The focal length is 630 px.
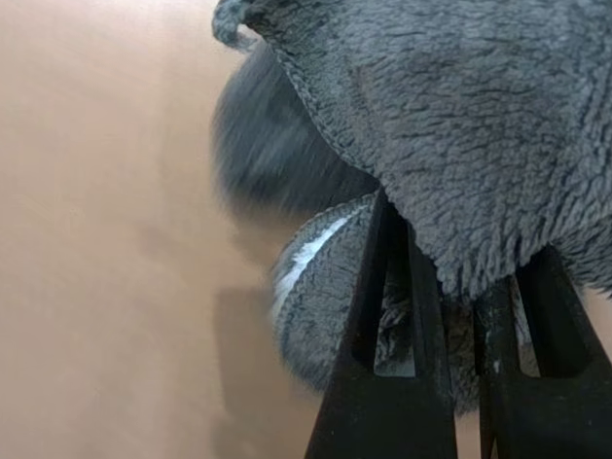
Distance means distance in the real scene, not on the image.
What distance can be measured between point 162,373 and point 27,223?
78 millimetres

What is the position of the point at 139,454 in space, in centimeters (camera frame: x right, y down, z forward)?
(-6.8, 9.4, 27.7)

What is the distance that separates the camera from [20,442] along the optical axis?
0.283 m

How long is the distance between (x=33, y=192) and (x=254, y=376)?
110 millimetres

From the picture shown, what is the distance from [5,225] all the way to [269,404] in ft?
0.404

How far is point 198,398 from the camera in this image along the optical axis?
0.876ft

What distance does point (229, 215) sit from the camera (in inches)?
9.64

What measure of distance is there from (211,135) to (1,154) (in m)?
0.079

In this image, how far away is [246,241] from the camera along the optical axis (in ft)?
0.808

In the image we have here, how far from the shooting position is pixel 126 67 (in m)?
0.235

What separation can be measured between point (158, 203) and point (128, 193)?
0.011 metres

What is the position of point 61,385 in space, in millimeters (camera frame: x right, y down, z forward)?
(-97, 63, 273)

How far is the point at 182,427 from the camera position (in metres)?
0.271

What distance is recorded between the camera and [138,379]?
10.56 inches

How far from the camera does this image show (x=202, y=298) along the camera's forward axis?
25.5 centimetres

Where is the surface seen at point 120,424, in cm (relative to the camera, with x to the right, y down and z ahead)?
(-7.5, 8.0, 27.5)

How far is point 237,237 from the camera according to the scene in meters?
0.247

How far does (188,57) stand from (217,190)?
0.161 ft
